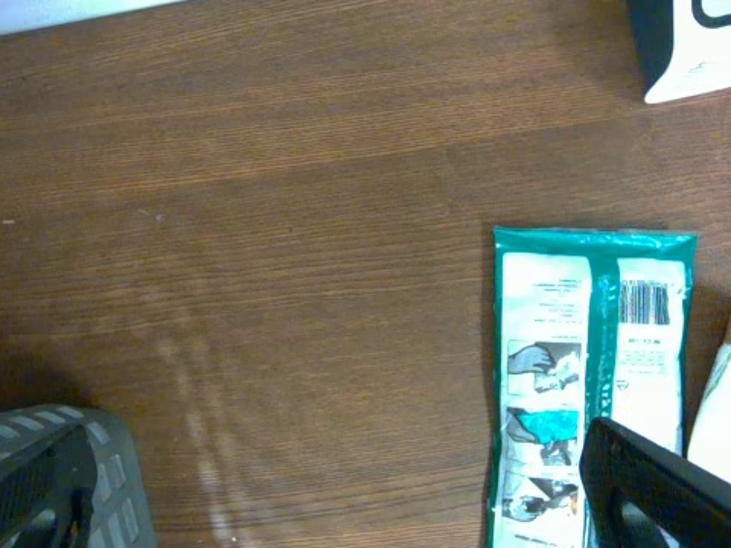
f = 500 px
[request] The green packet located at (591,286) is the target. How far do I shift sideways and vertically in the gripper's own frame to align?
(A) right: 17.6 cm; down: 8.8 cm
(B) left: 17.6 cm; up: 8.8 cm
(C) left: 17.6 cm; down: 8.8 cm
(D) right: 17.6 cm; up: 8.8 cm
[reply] (A) right: 17.6 cm; down: 8.8 cm
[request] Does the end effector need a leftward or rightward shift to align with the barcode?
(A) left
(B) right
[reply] (B) right
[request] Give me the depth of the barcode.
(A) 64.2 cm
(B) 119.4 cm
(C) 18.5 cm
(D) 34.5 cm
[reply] (D) 34.5 cm
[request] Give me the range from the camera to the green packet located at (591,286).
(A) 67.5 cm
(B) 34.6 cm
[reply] (B) 34.6 cm
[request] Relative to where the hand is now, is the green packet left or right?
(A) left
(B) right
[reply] (B) right
